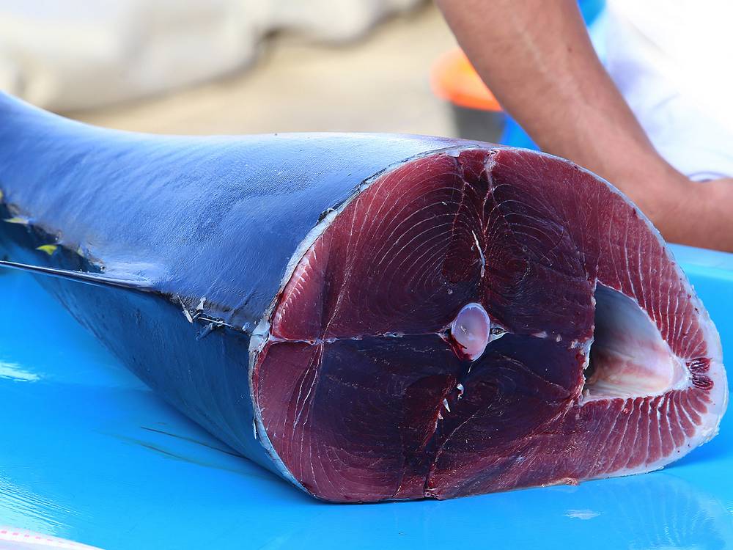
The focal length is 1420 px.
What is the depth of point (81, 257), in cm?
123.3
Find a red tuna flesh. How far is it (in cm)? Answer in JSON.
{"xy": [482, 336], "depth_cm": 105.7}
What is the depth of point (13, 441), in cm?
118.6
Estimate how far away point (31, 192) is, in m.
1.363
